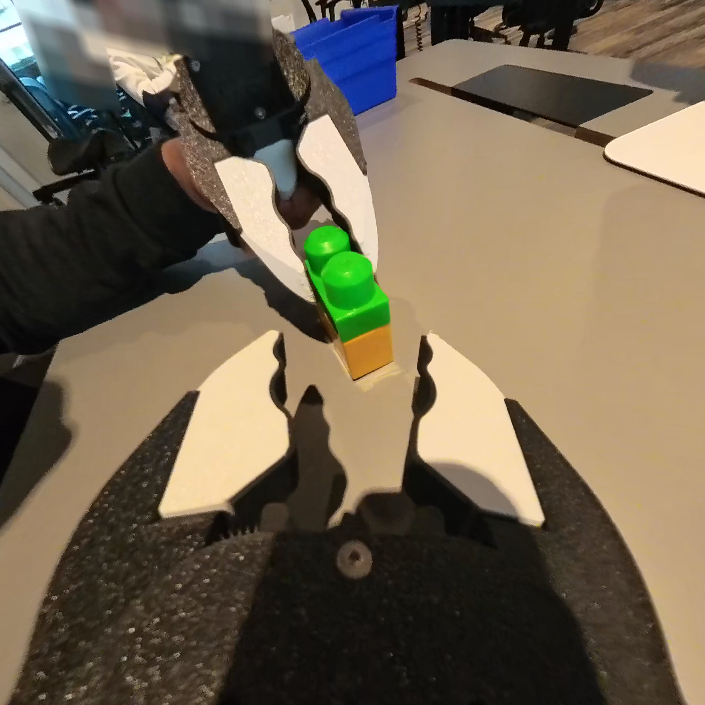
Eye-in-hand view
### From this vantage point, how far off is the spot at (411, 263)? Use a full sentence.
The z-distance from the camera to the spot at (411, 263) is 25.5 cm.

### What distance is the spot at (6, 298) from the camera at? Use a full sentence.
The depth of the spot at (6, 298) is 26.4 cm.

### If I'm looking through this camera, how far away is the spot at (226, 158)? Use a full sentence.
The estimated depth of the spot at (226, 158) from the camera is 16.7 cm.

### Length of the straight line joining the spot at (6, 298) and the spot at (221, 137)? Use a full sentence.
From the spot at (6, 298) to the spot at (221, 137) it is 26.6 cm.

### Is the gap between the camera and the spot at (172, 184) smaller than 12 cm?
No.

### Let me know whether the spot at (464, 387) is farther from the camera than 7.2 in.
No.

